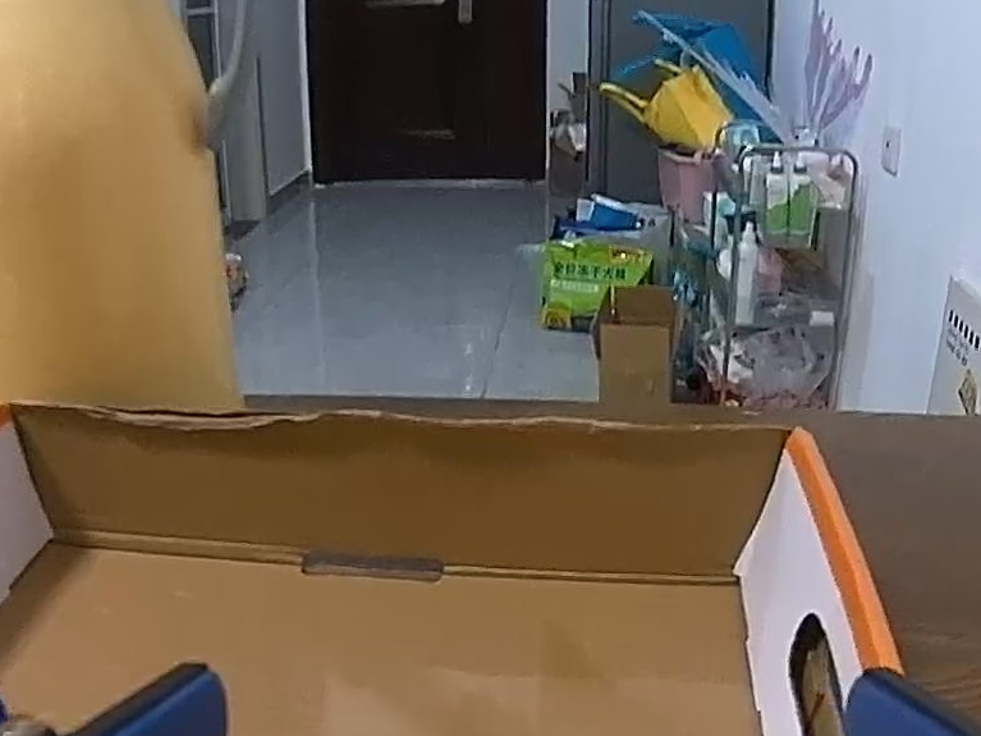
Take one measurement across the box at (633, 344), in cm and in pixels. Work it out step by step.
Actual size ≈ 17.6 cm
Endpoints: (595, 344), (674, 344)
Apparent size = 674 - 595 = 79 px
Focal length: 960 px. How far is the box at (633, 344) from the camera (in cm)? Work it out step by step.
Distance = focal length · actual size / apparent size = 960 · 17.6 / 79 = 213.9 cm
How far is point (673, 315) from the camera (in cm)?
217.5
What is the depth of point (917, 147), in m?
1.52
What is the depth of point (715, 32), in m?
2.32
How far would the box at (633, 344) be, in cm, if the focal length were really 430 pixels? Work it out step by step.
Distance = focal length · actual size / apparent size = 430 · 17.6 / 79 = 95.8 cm
